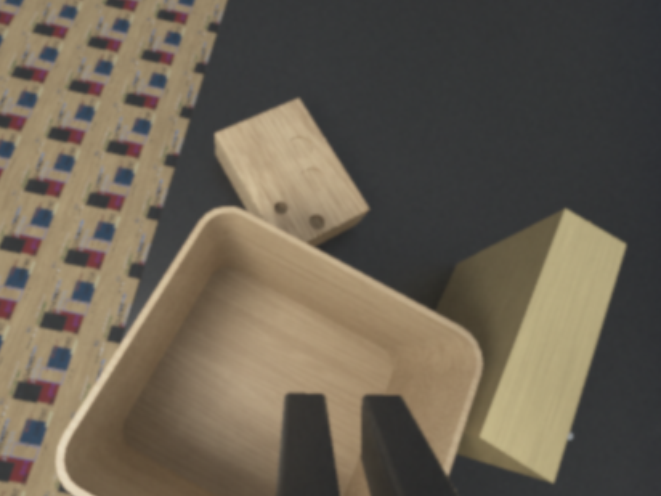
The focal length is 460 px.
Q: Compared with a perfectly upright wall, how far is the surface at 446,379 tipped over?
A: About 0 deg.
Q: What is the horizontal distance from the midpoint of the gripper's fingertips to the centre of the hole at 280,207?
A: About 18.5cm.
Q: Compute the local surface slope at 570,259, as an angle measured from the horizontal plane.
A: About 0 deg.
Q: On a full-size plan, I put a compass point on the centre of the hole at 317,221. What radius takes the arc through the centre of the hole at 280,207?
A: About 4.1cm.
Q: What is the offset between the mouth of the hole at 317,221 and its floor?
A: About 1.2cm.
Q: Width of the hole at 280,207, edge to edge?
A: About 1.5cm.
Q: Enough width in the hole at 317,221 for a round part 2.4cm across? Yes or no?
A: No.
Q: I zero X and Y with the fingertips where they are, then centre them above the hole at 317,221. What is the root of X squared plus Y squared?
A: About 18.0cm.
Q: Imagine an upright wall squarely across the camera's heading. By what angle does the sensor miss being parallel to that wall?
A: About 70 deg.
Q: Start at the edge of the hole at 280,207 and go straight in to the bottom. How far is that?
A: About 1.5cm.
